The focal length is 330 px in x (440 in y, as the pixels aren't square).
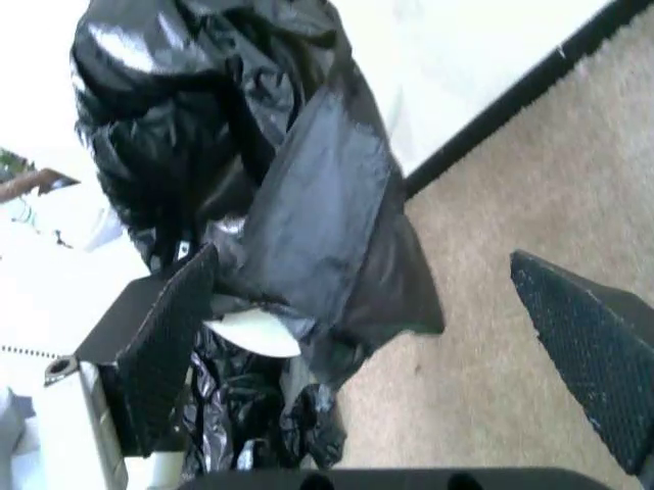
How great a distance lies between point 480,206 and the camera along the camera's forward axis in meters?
0.67

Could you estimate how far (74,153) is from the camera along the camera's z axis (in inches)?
27.32

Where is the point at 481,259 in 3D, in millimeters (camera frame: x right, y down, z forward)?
(312, 20, 645)

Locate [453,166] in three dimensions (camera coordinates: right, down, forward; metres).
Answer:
(0.295, -0.134, 0.745)

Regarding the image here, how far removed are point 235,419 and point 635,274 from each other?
2.899 ft

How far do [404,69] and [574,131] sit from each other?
0.998 feet

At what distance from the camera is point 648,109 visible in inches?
19.36

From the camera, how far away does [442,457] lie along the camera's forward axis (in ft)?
1.98

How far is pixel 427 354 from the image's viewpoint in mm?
687

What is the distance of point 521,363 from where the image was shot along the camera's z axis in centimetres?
54.3

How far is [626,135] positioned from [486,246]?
0.24m

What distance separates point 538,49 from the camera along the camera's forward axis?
566 mm

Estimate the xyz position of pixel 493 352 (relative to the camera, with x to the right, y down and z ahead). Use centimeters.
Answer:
(30.4, 14.2, 58.4)

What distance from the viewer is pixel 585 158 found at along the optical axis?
54.3 cm

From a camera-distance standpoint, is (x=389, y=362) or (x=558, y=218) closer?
(x=558, y=218)

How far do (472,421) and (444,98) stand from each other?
1.468ft

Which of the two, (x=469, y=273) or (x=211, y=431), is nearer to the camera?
(x=469, y=273)

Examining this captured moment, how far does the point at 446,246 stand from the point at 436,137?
0.18 meters

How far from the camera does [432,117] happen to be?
0.66 metres

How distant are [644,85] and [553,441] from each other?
0.43 meters

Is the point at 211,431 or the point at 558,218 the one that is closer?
the point at 558,218
